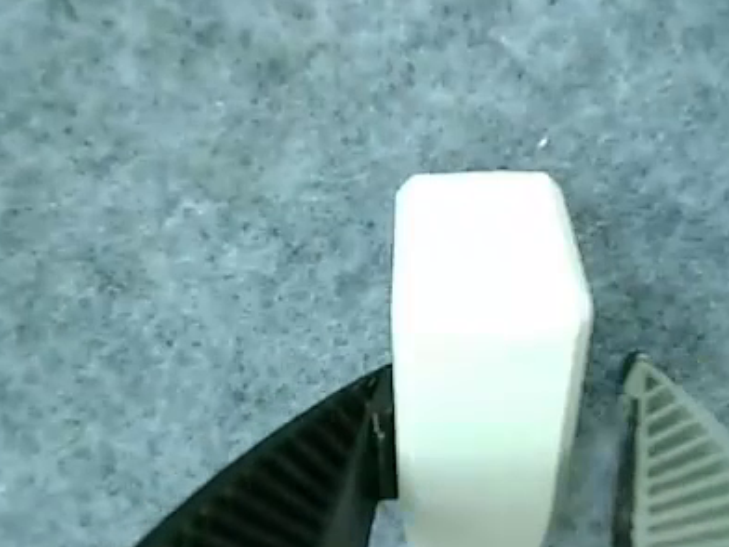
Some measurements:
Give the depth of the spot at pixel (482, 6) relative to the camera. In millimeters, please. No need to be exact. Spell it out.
one hundred four millimetres

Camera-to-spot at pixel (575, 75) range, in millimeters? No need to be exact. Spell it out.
one hundred five millimetres

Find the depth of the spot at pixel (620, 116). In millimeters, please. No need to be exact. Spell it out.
one hundred seven millimetres

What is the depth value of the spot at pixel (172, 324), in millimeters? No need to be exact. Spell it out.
one hundred thirty millimetres

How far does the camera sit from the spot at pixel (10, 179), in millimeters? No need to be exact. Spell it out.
one hundred twenty-three millimetres

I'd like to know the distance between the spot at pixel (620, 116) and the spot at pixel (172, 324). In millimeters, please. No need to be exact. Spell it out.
seventy-two millimetres

